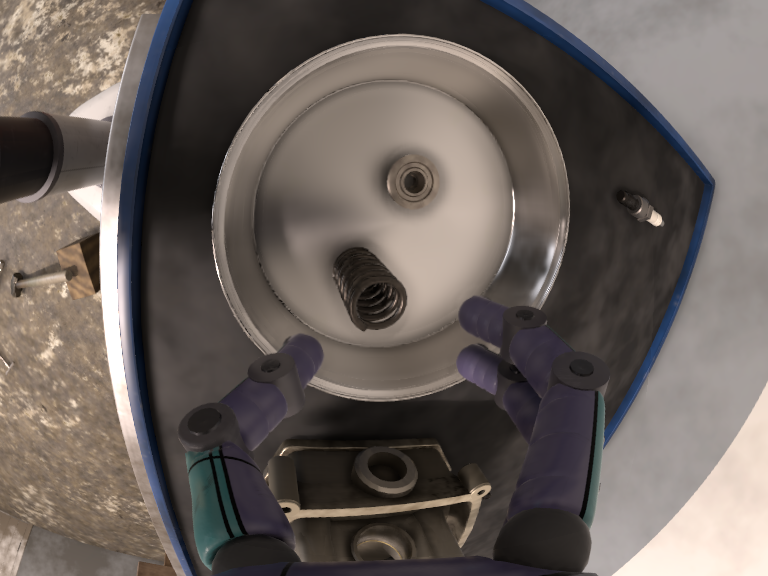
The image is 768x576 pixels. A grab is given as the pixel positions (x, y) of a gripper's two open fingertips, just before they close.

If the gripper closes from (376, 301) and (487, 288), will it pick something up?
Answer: No

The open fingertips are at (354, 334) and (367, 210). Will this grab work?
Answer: Yes

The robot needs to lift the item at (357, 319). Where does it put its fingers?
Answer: [[316, 304], [404, 247]]

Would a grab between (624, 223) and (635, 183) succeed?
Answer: Yes

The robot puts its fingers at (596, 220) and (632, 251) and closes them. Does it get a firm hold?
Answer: No

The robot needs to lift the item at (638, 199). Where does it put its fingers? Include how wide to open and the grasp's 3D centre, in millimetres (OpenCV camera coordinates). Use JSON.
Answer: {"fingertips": [[621, 228], [633, 178]], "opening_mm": 39, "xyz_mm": [178, -62, 201]}

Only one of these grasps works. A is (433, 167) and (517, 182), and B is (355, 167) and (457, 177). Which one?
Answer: B

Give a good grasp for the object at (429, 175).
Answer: [[361, 172], [451, 182]]

